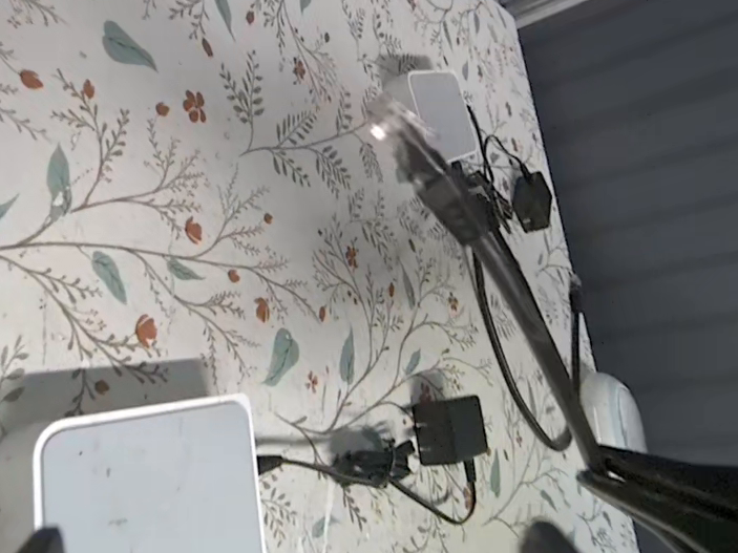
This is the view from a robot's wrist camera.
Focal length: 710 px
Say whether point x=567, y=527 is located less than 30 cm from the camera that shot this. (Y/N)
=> N
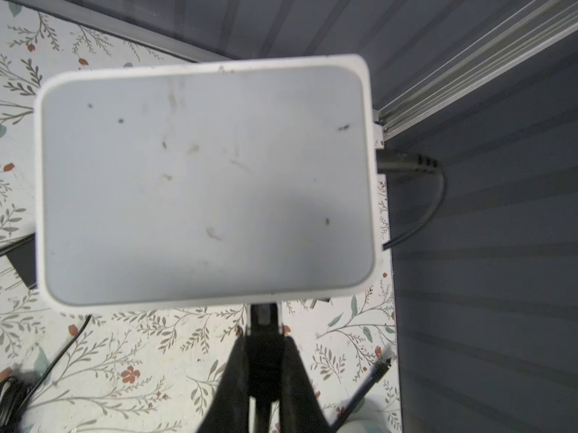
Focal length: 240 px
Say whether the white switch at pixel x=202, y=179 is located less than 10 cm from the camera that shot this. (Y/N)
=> Y
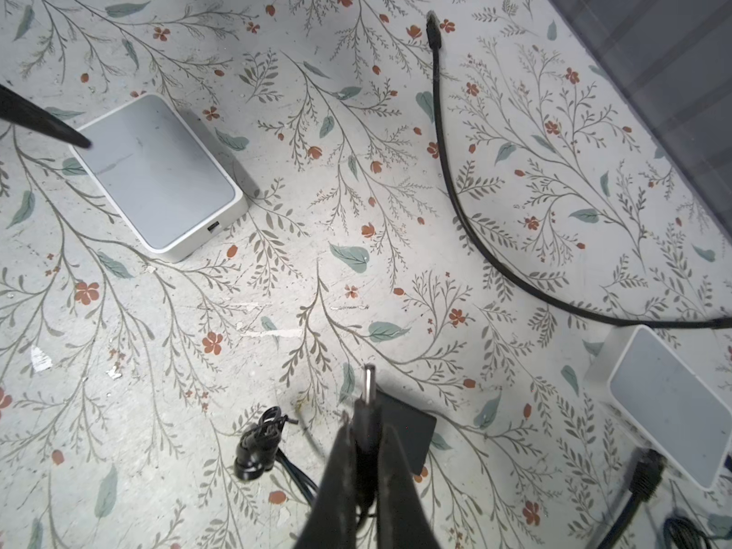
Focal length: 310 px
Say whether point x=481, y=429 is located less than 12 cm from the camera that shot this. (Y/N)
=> N
